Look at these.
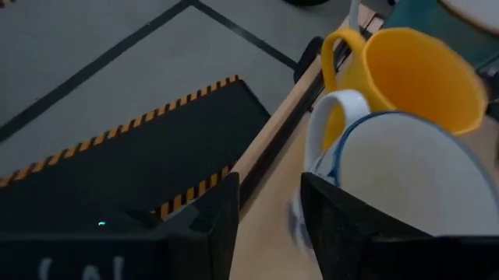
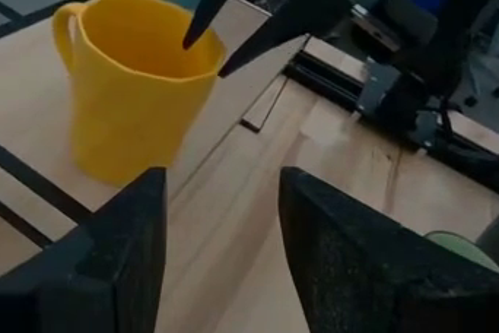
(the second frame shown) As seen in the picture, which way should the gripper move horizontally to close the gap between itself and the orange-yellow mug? left
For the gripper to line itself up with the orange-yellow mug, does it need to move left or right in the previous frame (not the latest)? right
